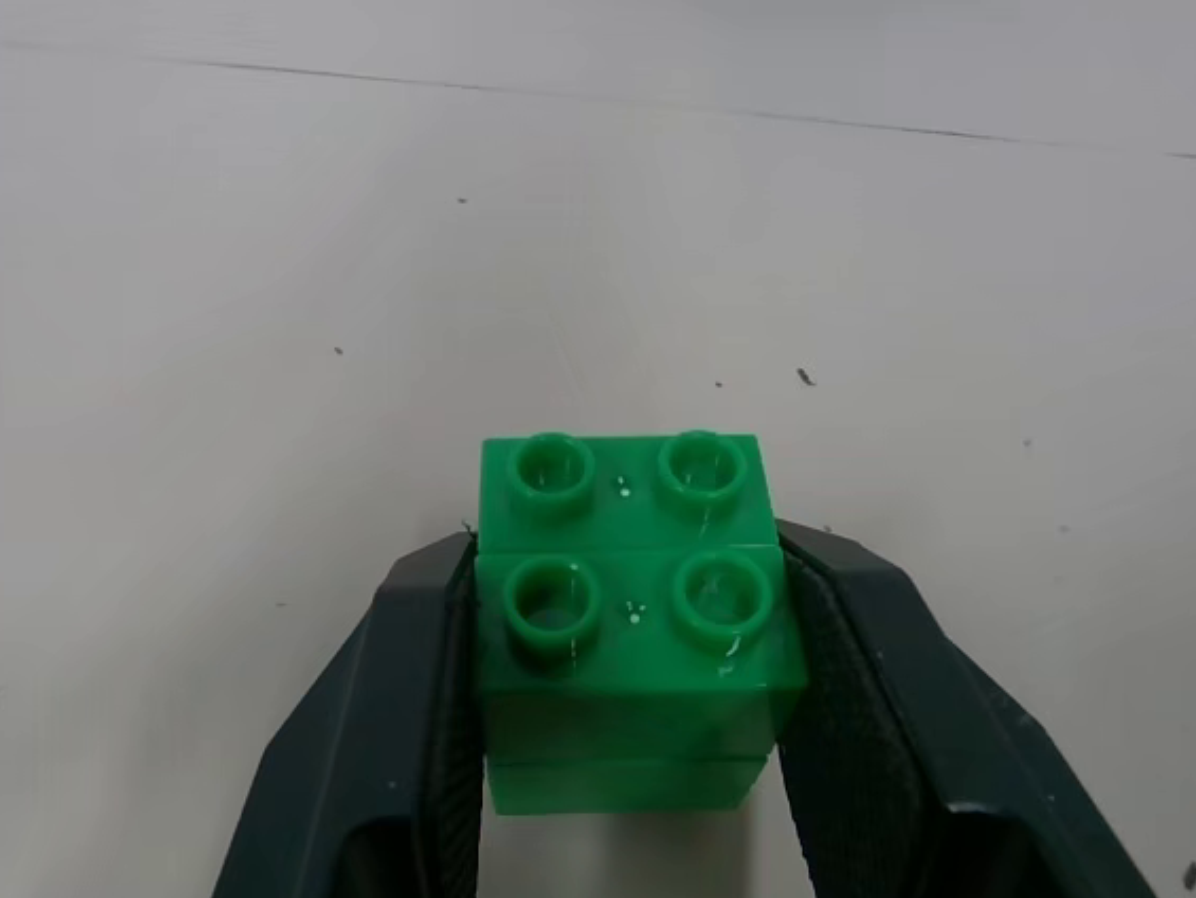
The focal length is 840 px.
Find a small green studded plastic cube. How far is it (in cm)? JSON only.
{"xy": [638, 623], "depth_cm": 8.2}
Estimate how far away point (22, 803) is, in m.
0.105
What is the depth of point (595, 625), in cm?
8.0
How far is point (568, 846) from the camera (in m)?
0.097
